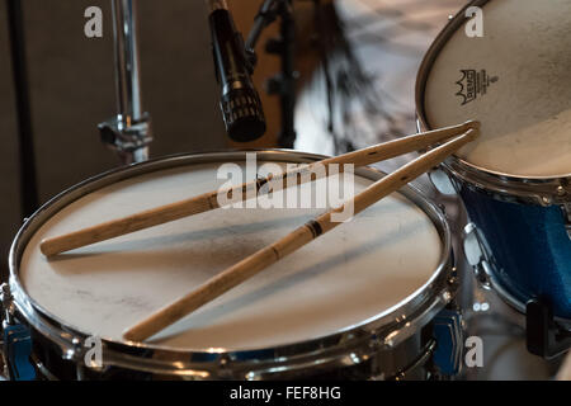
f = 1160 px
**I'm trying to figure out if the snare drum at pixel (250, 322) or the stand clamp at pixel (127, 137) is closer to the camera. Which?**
snare drum

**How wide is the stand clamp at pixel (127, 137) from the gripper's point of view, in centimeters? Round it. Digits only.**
6

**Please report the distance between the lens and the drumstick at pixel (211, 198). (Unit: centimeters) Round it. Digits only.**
101

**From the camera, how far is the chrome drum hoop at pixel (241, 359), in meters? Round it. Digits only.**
0.86

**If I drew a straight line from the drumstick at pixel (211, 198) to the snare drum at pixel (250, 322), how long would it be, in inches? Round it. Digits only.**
6

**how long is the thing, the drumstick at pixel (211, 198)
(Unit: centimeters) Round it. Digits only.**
39

